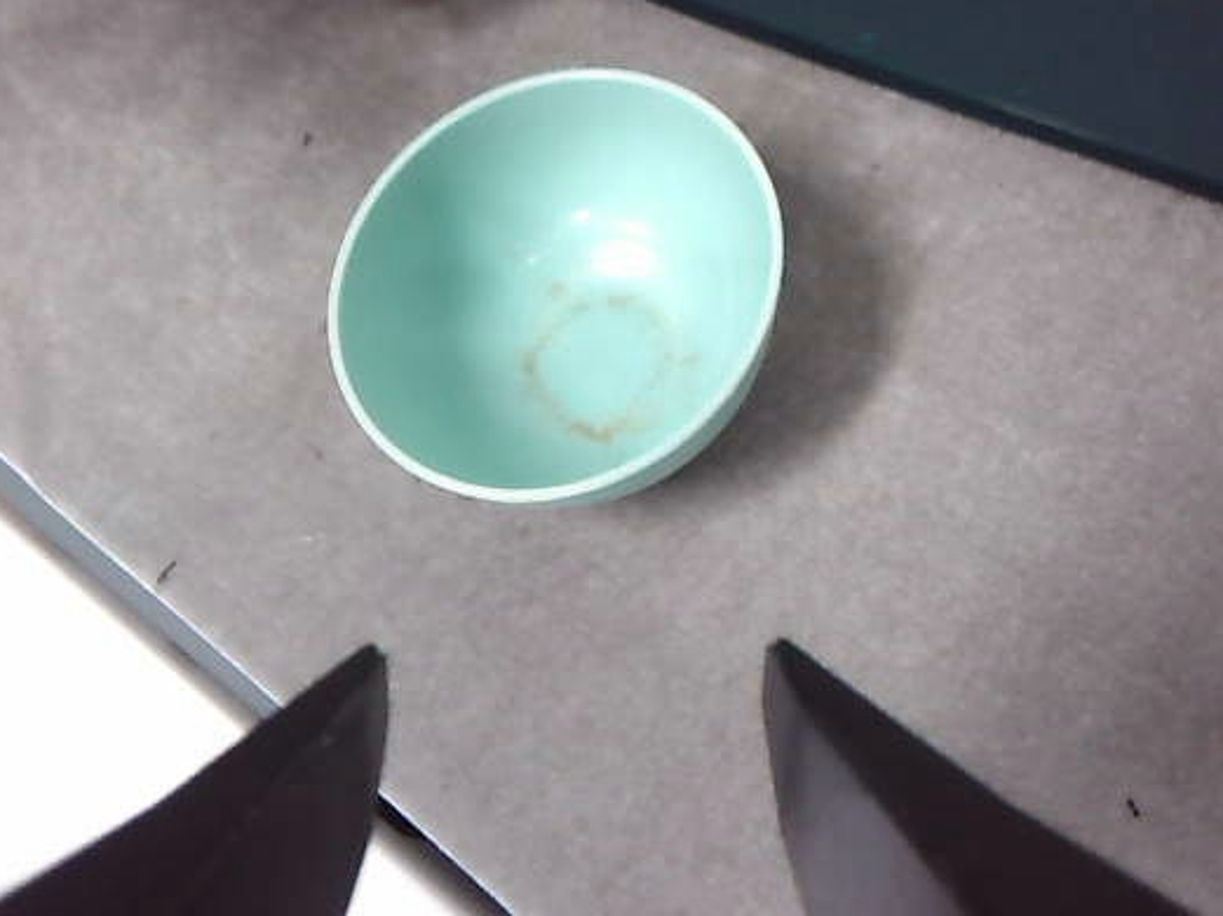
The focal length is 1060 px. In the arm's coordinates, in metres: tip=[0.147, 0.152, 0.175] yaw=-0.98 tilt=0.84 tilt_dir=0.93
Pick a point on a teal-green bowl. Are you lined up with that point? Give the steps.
Teal-green bowl: pixel (559, 268)
Spot straight below the gripper: (790, 793)
Error right in the image ≈ -0.055 m
Error up in the image ≈ 0.148 m
Image right, in the arm's axes = (cos(yaw), sin(yaw)) = (cos(-0.98), sin(-0.98)) = (0.557, -0.830)
Image up, in the arm's axes = (-sin(yaw), cos(yaw)) = (0.830, 0.557)
Move = error right × image right + error up × image up = -0.055 × (0.557, -0.830) + 0.148 × (0.830, 0.557) = (0.092, 0.128) m
Goal = tip + move = (0.147, 0.152) + (0.092, 0.128) = (0.239, 0.280) m
Distance to move = √(0.092² + 0.128²) = 0.158 m
Lined up (within 0.02 m)? 0.158 ≥ 0.02, so no
